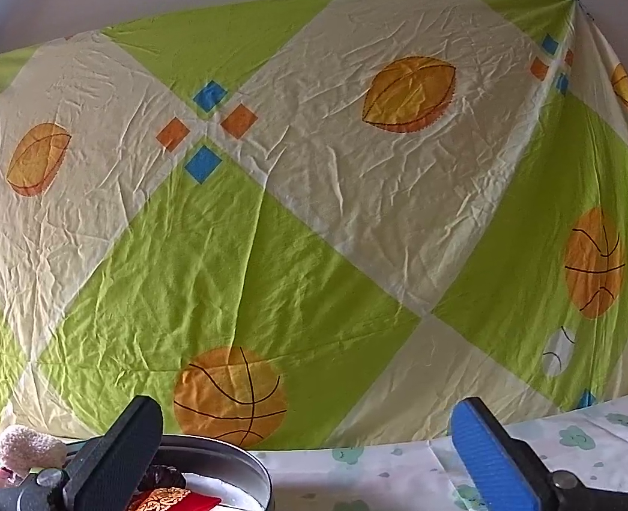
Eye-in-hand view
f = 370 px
The range from the camera to the spot at pixel [224, 115] is 0.451 metres.
The camera's distance to the spot at pixel [302, 336] is greater than its distance to the spot at pixel [434, 480] by 0.103 metres.
The direct distance between the spot at pixel [434, 480] and the spot at pixel [377, 377] works out to 0.152 metres.
distance from the spot at pixel [422, 147] to the spot at pixel [60, 322] is roughly 0.545 metres
The spot at pixel [422, 147] sits 0.446 metres from the camera.
A straight line from the spot at pixel [224, 115] to the spot at pixel [302, 336] would be 0.299 metres long.
The depth of the spot at pixel [499, 156] is 0.448 metres.
